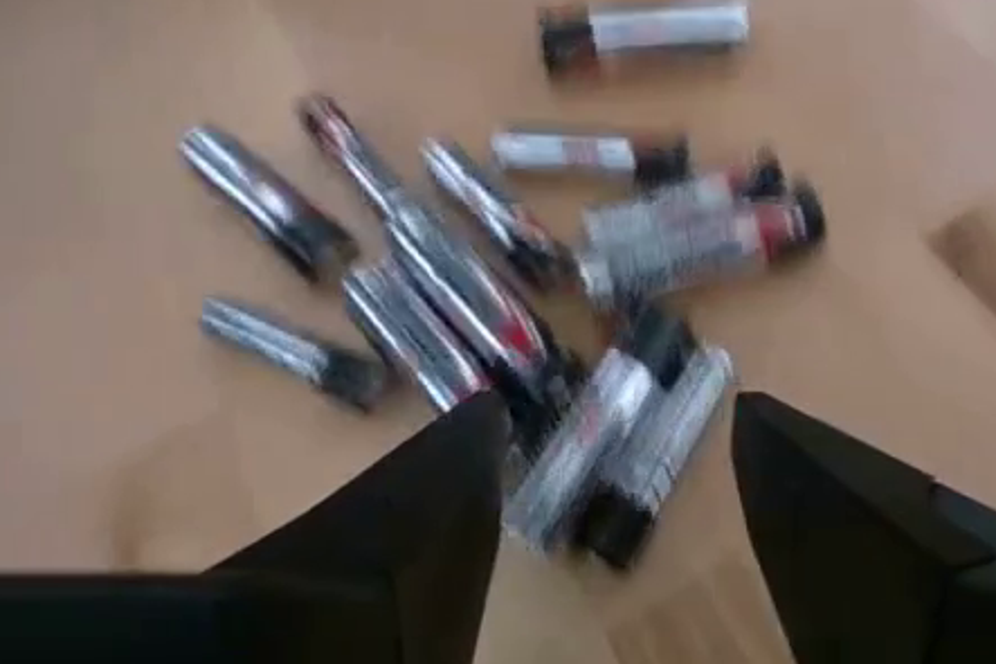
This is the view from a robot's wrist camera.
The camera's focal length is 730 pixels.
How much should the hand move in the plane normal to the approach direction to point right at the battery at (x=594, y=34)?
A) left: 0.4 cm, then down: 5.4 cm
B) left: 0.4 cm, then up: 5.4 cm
B
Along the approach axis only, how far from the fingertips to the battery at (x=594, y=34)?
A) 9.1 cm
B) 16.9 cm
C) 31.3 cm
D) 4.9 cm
A
